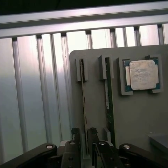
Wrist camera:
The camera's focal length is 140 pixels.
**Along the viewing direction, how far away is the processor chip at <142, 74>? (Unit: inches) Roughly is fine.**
8 in

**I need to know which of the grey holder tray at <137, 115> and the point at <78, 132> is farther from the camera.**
the grey holder tray at <137, 115>

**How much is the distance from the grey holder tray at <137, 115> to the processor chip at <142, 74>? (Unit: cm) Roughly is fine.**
7 cm

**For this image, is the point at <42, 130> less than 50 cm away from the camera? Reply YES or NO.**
YES

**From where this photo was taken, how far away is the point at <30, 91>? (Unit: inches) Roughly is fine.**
8 in

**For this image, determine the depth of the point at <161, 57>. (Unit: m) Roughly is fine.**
0.23 m

